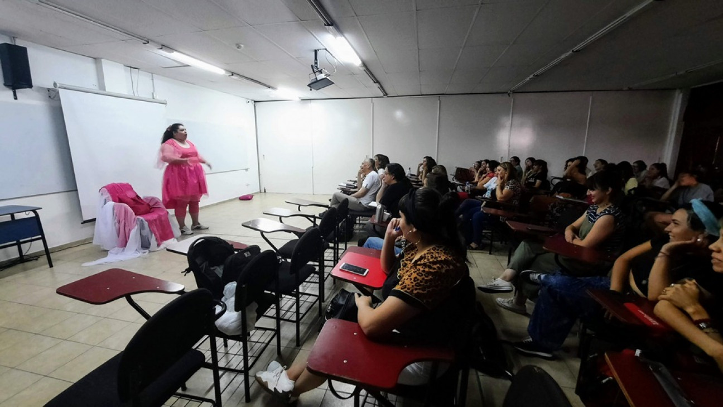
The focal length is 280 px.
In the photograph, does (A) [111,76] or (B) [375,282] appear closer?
(B) [375,282]

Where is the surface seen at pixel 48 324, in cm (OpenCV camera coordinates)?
(-264, 102, 236)

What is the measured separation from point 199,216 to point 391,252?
18.2 feet

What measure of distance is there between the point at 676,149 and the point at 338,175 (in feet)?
26.8

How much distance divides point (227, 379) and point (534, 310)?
2.20 metres

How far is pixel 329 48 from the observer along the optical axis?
391cm

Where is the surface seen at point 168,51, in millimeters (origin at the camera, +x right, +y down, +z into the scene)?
(-2730, -2143, 3945)

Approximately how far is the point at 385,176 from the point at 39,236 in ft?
15.1

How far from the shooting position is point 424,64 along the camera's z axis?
183 inches

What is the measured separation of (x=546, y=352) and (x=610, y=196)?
4.22 ft

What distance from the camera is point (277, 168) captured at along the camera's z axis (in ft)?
28.5

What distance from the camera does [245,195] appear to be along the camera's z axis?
25.5 ft

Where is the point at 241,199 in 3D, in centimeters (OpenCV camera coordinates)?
(-332, -12, 772)

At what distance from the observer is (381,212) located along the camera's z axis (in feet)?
9.41

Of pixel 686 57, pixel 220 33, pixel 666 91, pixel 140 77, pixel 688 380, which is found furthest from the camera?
pixel 666 91

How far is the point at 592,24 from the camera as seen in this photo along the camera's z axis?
3.02m

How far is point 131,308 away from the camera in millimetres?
2617

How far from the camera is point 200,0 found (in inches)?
104

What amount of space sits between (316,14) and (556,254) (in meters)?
3.14

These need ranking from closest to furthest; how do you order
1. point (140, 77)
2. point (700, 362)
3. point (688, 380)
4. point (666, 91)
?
point (688, 380) → point (700, 362) → point (140, 77) → point (666, 91)

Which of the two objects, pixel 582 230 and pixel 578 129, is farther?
pixel 578 129

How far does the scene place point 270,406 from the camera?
5.35 ft

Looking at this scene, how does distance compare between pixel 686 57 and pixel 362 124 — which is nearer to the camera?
pixel 686 57
